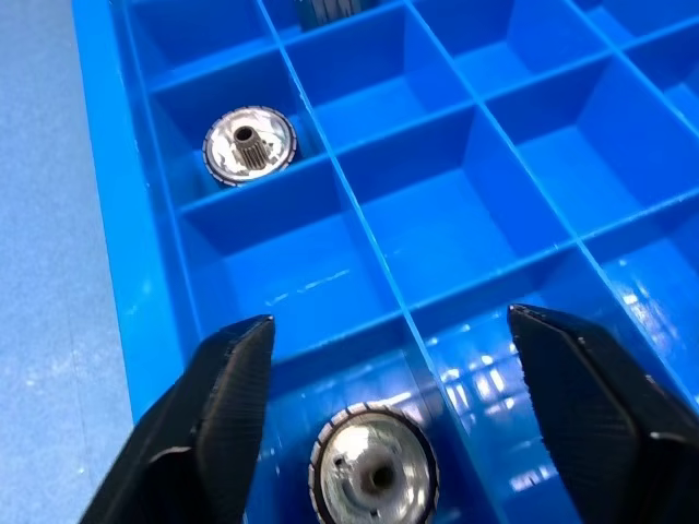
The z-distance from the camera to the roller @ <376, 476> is 11.9 centimeters.
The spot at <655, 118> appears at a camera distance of 15.3 centimeters.
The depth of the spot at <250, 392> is 8.3 centimeters.
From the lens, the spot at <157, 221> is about 12.2 centimeters away.
